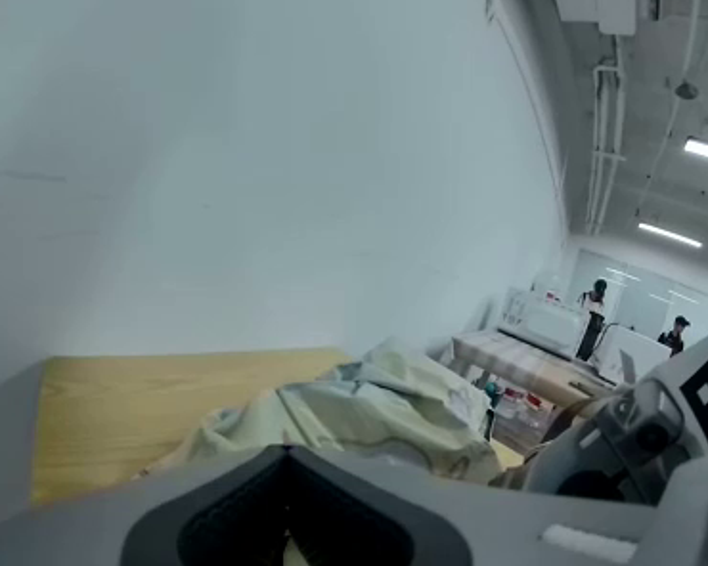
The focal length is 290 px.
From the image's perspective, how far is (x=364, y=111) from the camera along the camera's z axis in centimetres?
58.5

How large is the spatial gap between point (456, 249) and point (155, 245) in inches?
39.19

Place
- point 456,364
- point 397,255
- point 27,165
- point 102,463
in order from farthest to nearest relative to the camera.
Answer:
point 456,364
point 397,255
point 27,165
point 102,463

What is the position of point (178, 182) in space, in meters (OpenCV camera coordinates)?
(-0.243, -0.151, 0.353)

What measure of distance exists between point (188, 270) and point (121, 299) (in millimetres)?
111

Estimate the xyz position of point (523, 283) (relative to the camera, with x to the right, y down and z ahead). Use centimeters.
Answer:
(136.9, -0.5, 227.7)

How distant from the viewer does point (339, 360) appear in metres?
0.633

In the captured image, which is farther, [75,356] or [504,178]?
[504,178]

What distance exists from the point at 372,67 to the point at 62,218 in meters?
0.651

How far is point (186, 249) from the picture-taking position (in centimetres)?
38.6

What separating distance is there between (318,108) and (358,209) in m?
0.229

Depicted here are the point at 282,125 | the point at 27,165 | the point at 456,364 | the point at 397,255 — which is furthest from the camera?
the point at 456,364

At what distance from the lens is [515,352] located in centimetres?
113.3

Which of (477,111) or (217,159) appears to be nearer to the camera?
(217,159)

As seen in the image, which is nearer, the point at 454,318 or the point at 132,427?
the point at 132,427

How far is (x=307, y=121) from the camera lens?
48.8cm

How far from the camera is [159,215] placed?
0.344 metres

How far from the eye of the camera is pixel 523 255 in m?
2.012

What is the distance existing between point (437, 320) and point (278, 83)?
96.5 centimetres

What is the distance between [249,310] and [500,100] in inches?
53.50

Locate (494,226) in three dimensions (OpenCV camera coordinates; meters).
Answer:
(0.675, -0.270, 1.370)

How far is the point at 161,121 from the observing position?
0.311 meters

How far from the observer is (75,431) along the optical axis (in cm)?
18.0
